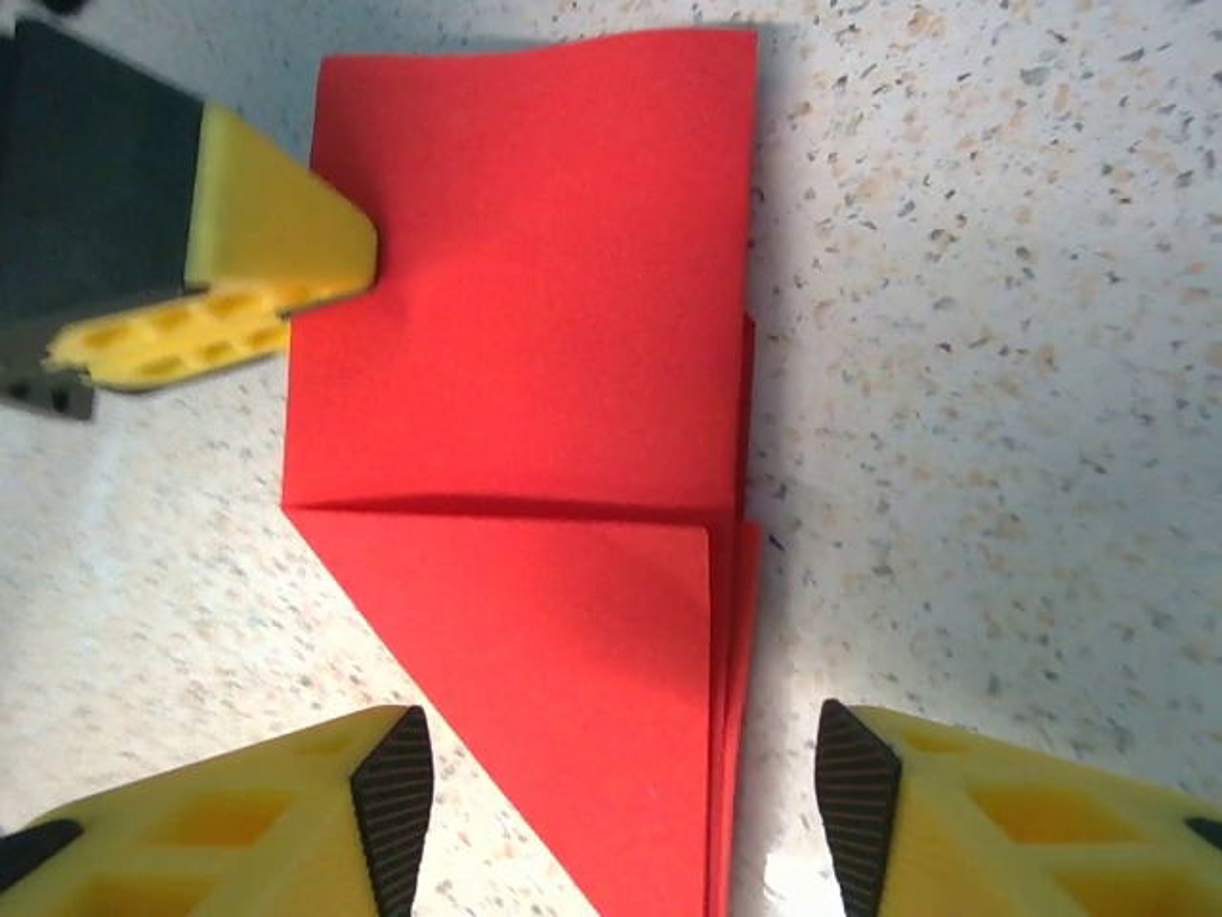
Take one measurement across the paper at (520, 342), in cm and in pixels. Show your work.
Real size ≈ 16.5 cm
Edge pixels: (519, 55), (522, 813)
Size in the image = √((522 − 519)² + (813 − 55)²) = 758 px
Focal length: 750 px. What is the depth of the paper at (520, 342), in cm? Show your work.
Depth = focal length × real size ÷ size in the image = 750 × 16.5 ÷ 758 = 16.3 cm
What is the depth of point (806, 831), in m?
0.141
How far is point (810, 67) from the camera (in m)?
0.156
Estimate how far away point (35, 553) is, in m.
0.309
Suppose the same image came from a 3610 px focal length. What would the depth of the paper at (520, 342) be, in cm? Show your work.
Depth = focal length × real size ÷ size in the image = 3610 × 16.5 ÷ 758 = 78.6 cm
